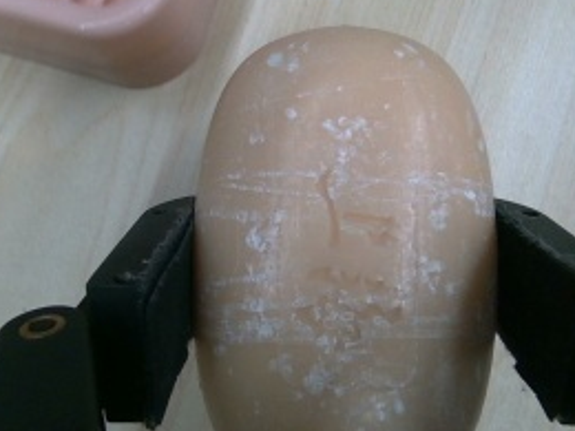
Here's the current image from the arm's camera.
true distance the spot at pixel <235, 43> to the spot at pixel <67, 213> = 72 mm
estimated depth of the spot at pixel <166, 166> = 143 mm
depth reading for the spot at pixel <487, 239> = 82 mm
z offset the spot at pixel <235, 43> from the spot at pixel <366, 385> = 74 mm
the spot at pixel <67, 213> distance to camera = 142 mm
the spot at pixel <67, 71> or the spot at pixel <408, 215> farther away = The spot at pixel <67, 71>
the spot at pixel <166, 166>–the spot at pixel <487, 239> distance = 95 mm
